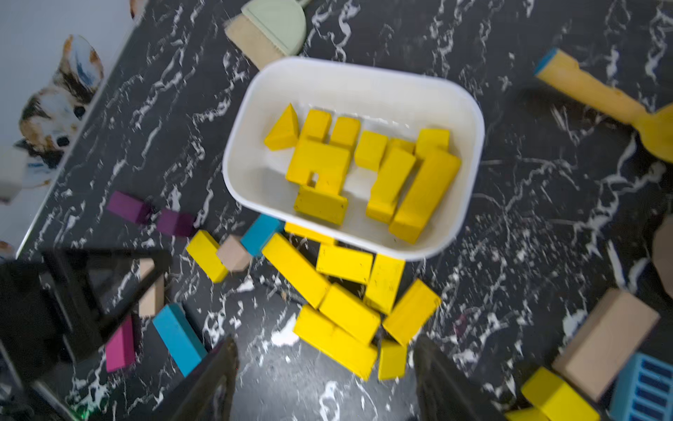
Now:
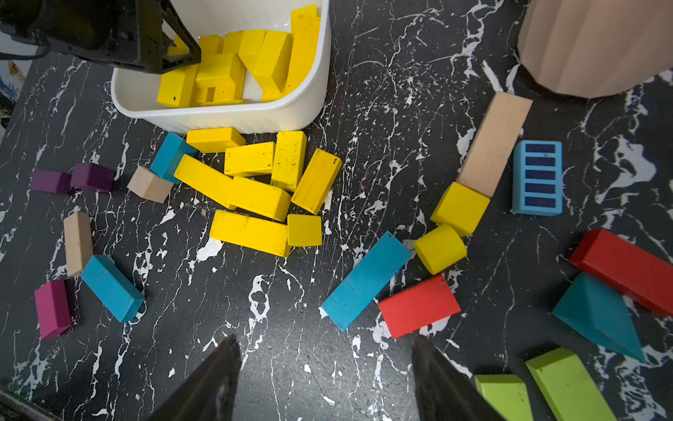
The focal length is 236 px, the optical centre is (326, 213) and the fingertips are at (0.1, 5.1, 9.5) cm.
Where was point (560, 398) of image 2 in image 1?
out of view
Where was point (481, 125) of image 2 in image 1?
[597, 317]
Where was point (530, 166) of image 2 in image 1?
[643, 383]
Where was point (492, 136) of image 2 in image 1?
[609, 338]
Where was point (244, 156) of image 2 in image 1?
[340, 260]
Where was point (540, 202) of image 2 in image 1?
out of view
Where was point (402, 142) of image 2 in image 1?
[505, 298]
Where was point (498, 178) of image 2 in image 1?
[605, 384]
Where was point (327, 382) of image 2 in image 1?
out of view
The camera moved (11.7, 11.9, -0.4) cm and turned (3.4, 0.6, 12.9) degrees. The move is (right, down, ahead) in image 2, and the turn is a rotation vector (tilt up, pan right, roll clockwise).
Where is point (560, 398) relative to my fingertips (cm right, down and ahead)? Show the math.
In image 1: out of view, so can't triangulate
Estimated depth ≈ 16.7 cm
Right of the camera ≈ 16.6 cm
Down from the camera ≈ 12.2 cm
Offset = (right, down, depth) - fingertips = (16.6, 12.2, 16.7) - (0.1, 5.1, 9.5) = (16.5, 7.1, 7.2) cm
Would the fingertips close on that exact spot? no
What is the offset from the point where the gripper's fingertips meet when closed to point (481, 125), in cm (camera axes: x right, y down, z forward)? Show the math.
In image 1: (597, 317)
Lens distortion: small, but non-square pixels can throw off triangulation
Estimated depth ≈ 21.6 cm
Right of the camera ≈ 14.2 cm
Down from the camera ≈ -7.6 cm
Offset = (right, down, depth) - fingertips = (14.2, -7.6, 21.6) - (0.1, 5.1, 9.5) = (14.1, -12.7, 12.1) cm
Would the fingertips close on that exact spot? no
